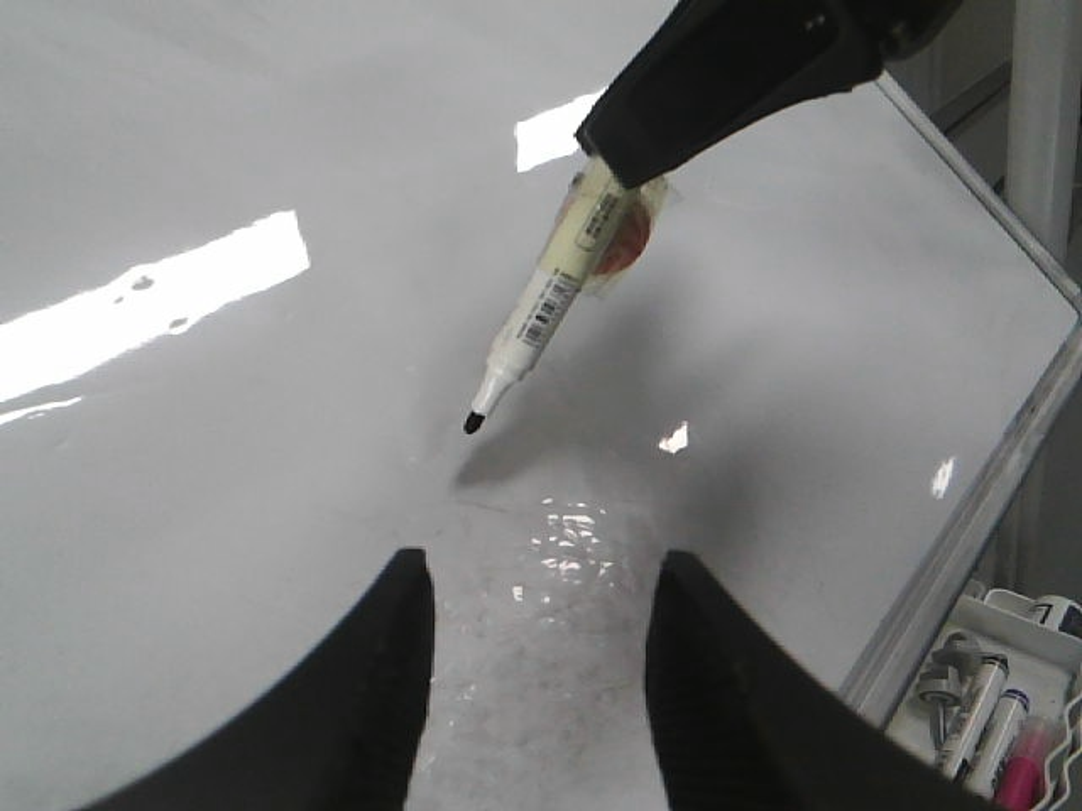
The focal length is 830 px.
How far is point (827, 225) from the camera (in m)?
0.460
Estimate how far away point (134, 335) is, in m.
0.244
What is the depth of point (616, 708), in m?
0.263
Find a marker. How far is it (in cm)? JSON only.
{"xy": [599, 203], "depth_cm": 23.7}
